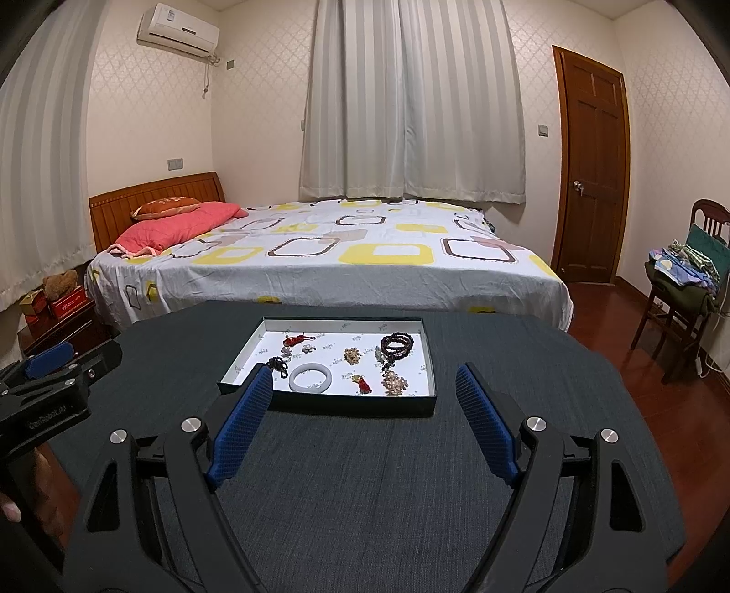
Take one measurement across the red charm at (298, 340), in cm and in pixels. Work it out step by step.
True size ~ 6.2 cm
Edge pixels: (283, 341), (314, 339)
Apparent size = sqrt((314 - 283)**2 + (341 - 339)**2) = 31 px
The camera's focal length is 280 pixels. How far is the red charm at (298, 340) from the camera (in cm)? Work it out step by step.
Distance = focal length * true size / apparent size = 280 * 6.2 / 31 = 56.0 cm
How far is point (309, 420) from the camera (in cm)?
35.9
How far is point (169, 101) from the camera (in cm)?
136.9
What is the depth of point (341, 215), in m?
1.475
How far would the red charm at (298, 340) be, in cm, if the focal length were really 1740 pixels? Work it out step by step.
Distance = focal length * true size / apparent size = 1740 * 6.2 / 31 = 348.0 cm
